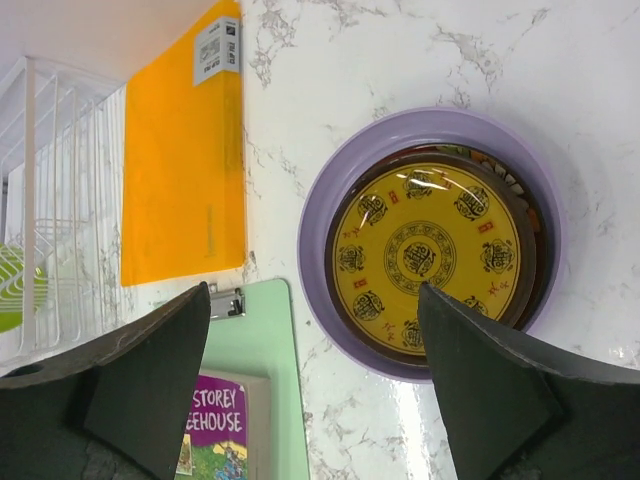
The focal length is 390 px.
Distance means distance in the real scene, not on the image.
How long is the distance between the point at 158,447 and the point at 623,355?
0.255 metres

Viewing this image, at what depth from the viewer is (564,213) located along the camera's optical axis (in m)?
0.229

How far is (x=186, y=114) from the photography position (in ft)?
1.569

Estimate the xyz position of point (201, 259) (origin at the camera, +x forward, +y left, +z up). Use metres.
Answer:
(0.430, 0.128, -0.020)

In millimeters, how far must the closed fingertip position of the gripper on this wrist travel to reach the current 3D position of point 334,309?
178

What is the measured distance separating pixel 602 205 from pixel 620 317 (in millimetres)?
69

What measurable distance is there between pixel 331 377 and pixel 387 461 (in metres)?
0.077

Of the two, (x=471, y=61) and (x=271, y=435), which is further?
(x=271, y=435)

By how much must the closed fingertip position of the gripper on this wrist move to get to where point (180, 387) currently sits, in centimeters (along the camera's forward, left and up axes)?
(-3.2, 3.9, -2.3)

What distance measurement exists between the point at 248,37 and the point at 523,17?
293 millimetres

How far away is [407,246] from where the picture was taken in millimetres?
293

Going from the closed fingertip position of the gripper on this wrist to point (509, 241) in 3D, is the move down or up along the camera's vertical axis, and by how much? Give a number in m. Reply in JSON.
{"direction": "up", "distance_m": 0.020}

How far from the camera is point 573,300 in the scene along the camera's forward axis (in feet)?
0.801

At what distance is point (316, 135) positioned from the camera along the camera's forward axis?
14.78 inches

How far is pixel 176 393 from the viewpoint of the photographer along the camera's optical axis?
0.374ft

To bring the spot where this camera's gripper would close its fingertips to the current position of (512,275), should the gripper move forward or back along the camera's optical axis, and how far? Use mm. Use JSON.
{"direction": "forward", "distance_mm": 96}

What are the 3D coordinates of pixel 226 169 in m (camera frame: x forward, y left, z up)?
(0.412, 0.097, 0.075)

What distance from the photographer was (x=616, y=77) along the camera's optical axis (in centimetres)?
24.5

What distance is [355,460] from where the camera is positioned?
0.315 meters

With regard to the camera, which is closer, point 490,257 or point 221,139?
point 490,257

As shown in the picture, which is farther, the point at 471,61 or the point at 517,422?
the point at 471,61

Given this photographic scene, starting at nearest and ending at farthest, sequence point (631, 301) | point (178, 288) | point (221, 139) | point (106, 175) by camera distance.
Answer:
point (631, 301) < point (221, 139) < point (178, 288) < point (106, 175)

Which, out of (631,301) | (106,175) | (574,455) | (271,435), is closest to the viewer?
(574,455)

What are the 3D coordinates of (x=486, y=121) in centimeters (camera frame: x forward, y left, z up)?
(25.9, -11.2, 8.0)

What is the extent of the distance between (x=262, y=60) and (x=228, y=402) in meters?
0.357

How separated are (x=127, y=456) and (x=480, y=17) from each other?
0.349 metres

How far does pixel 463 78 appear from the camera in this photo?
0.300 meters
